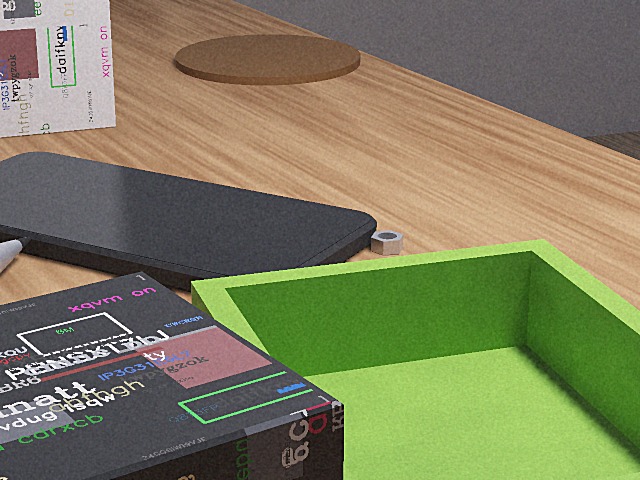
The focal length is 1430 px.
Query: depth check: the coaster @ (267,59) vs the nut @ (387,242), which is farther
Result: The coaster
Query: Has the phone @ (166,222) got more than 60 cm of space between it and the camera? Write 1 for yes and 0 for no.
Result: 0
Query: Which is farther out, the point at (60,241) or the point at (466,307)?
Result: The point at (60,241)
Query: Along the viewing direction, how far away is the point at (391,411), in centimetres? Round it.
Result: Around 36 cm
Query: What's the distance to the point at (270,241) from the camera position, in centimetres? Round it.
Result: Around 46 cm
